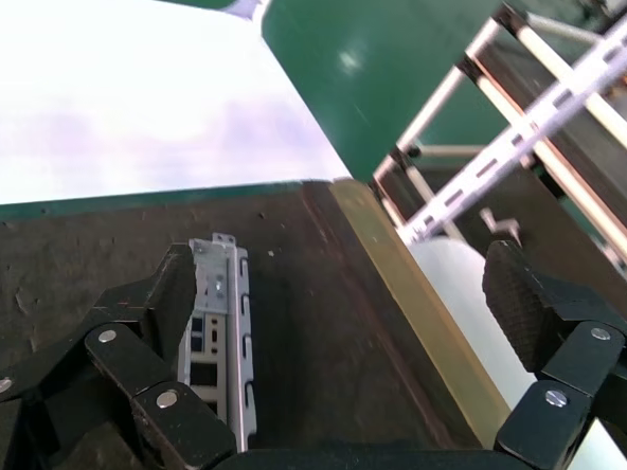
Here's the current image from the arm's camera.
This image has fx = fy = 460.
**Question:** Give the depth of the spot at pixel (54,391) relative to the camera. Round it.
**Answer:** About 0.10 meters.

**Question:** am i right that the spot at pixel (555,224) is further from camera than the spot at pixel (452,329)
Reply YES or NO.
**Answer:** YES.

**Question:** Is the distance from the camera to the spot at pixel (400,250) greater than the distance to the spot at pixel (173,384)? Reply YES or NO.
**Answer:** YES.

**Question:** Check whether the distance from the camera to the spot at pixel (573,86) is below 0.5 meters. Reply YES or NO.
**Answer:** YES.

